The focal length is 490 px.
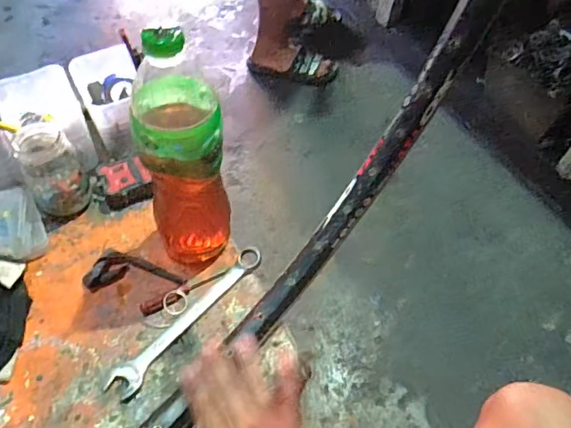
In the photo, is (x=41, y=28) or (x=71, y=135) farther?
(x=41, y=28)

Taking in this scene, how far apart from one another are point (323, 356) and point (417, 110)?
66.5 centimetres

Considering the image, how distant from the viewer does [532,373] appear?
1.015 meters

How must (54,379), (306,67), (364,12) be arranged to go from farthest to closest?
(364,12), (306,67), (54,379)

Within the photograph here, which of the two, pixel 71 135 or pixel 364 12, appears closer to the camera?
pixel 71 135

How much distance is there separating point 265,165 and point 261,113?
21.5 cm

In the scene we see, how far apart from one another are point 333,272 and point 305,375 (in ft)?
2.100

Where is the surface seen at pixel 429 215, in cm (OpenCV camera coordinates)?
(35.5, 0.3, 120.7)

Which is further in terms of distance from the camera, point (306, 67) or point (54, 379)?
point (306, 67)

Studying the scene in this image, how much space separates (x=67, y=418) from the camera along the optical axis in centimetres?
45.4

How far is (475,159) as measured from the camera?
53.75 inches

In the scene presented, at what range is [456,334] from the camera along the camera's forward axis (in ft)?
3.419

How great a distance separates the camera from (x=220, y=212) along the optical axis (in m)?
0.532

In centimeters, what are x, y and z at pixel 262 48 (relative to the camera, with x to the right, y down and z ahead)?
(-6.6, -48.8, 144.1)

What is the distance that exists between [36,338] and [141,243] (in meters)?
0.145

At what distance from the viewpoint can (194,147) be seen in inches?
16.14

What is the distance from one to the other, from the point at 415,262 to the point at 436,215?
0.160 metres

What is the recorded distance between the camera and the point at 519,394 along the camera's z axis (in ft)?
1.741

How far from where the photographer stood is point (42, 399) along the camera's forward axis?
46.2cm

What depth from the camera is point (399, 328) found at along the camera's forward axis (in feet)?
3.407

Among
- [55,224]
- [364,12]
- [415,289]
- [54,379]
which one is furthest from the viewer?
[364,12]

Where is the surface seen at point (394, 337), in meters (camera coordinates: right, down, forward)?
(0.229, 0.259, 1.029)

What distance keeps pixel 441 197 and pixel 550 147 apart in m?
0.294
